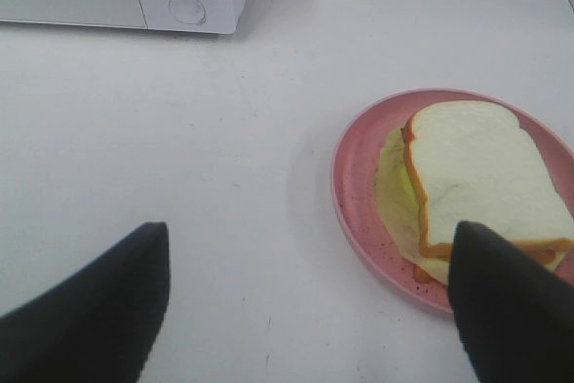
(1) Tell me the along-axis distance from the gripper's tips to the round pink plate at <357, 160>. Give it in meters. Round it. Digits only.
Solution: 0.28
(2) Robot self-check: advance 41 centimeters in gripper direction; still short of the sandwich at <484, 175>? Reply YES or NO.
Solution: NO
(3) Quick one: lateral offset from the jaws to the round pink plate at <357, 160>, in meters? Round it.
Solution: right: 0.05
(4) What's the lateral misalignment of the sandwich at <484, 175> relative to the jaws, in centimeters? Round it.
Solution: right: 13
